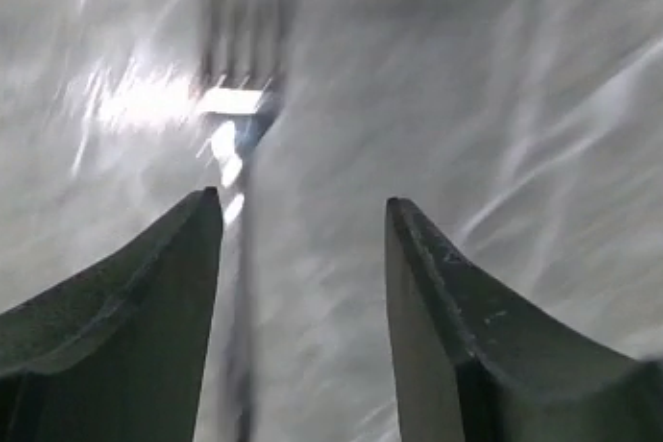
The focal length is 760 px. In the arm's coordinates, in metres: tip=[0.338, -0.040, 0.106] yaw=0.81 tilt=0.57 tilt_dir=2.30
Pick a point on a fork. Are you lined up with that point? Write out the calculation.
Fork: at (246, 8)
Spot straight below the gripper: (301, 83)
Offset right in the image ≈ -0.017 m
Offset up in the image ≈ 0.024 m
Image right, in the arm's axes = (cos(yaw), sin(yaw)) = (cos(0.81), sin(0.81)) = (0.689, 0.724)
Image up, in the arm's axes = (-sin(yaw), cos(yaw)) = (-0.724, 0.689)
Move = offset right · image right + offset up · image up = -0.017 · (0.689, 0.724) + 0.024 · (-0.724, 0.689) = (-0.029, 0.004) m
Goal = tip + move = (0.338, -0.040) + (-0.029, 0.004) = (0.309, -0.036) m
Distance to move = √((-0.029)² + 0.004²) = 0.029 m
Lined up (within 0.02 m)? 0.029 ≥ 0.02, so no
